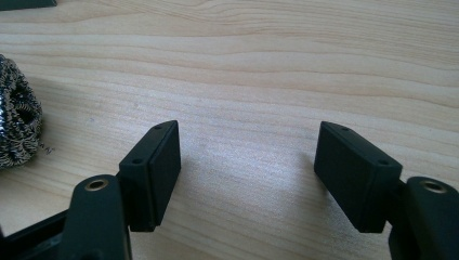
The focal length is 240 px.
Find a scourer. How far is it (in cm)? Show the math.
Position in the image: (16, 130)
Edges: (22, 73), (22, 164)
Size in the image = 164 − 73 = 91 px
True size ≈ 4.0 cm
Distance from the camera = focal length × true size ÷ size in the image = 240 × 4.0 ÷ 91 = 10.5 cm
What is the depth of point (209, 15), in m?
0.159
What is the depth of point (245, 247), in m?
0.091
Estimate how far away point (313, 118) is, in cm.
12.1
